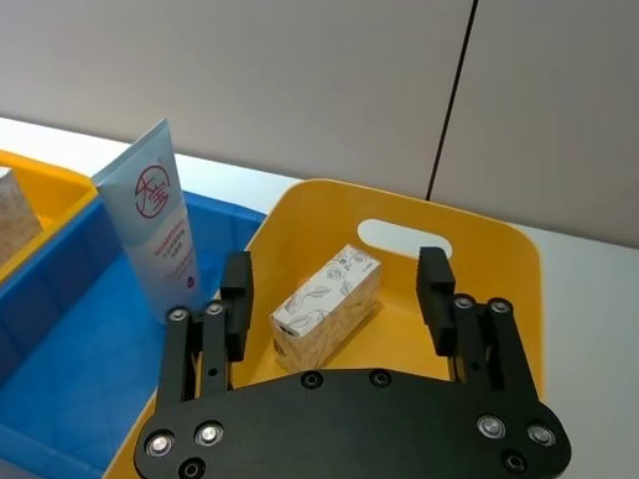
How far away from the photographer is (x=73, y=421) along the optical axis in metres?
0.374

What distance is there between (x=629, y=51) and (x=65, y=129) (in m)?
0.660

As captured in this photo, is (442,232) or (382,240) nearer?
(442,232)

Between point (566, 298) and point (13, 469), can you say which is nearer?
point (13, 469)

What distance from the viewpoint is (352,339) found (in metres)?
0.430

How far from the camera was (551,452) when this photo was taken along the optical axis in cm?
10.8

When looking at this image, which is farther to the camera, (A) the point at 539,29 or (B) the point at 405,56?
(B) the point at 405,56

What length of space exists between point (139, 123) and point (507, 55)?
43.8 centimetres

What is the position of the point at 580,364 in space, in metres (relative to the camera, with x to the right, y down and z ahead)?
(0.229, 0.110, 0.431)

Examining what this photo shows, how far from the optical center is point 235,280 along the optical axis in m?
0.166

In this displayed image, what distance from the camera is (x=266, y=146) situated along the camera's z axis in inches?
22.87

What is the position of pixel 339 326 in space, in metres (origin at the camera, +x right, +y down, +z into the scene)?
(0.016, 0.069, 0.395)

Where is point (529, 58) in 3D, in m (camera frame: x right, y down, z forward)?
(0.185, -0.159, 0.419)

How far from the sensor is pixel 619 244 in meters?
0.535

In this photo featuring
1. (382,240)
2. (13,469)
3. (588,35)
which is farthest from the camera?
(382,240)

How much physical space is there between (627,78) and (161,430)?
453mm

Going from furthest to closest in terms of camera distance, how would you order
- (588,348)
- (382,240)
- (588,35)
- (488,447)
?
(382,240) → (588,348) → (588,35) → (488,447)

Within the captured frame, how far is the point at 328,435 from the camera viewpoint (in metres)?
0.112

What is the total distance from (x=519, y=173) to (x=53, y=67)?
0.561 m

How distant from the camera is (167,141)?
338 mm

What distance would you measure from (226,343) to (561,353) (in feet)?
1.263

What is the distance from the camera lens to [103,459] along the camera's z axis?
356 millimetres

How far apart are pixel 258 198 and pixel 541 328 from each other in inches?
14.03
